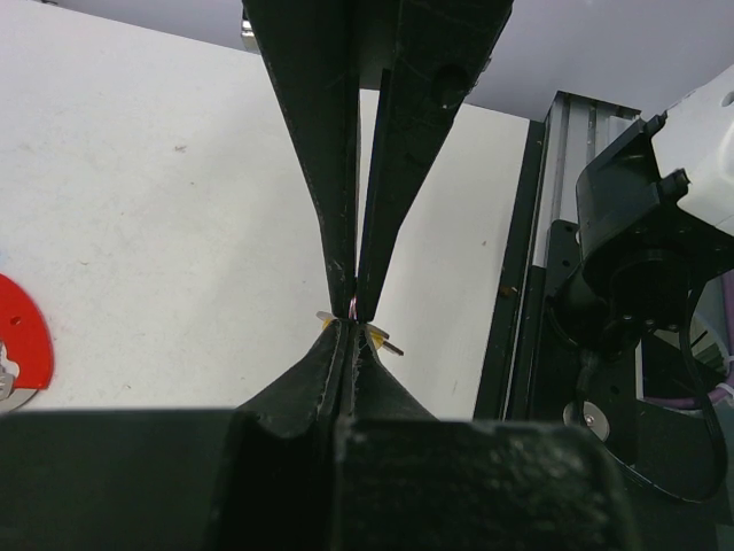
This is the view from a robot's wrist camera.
How far is the spot at pixel 481,408 from me, looking through this camera in cm? Answer in a sentence. Answer: From the viewpoint of this photo, the spot at pixel 481,408 is 30.3 cm away.
distance the spot at pixel 307,250 and the spot at pixel 106,103
I need it in cm. Answer in a sentence. Answer: The vector from the spot at pixel 307,250 to the spot at pixel 106,103 has a length of 29.0 cm.
How far does the spot at pixel 470,127 lie from the point of view of this shot in cm? Answer in a sentence. Answer: The z-distance from the camera to the spot at pixel 470,127 is 47.4 cm.
Calculate the distance from the spot at pixel 481,397 to the spot at pixel 397,296. I need it in cm. Answer in a sentence. Answer: The real-world distance between the spot at pixel 481,397 and the spot at pixel 397,296 is approximately 9.6 cm.
Depth estimate for the spot at pixel 381,499, please. I need it in cm. Answer in a sentence. Answer: The scene depth at the spot at pixel 381,499 is 3.0 cm.
Does the camera see the spot at pixel 307,250 at a greater distance than the spot at pixel 481,397? (Y/N) Answer: Y
how far away is the spot at pixel 397,296 from the camera in this shot
I need it in cm. Tell me briefly. Answer: The depth of the spot at pixel 397,296 is 34.9 cm.
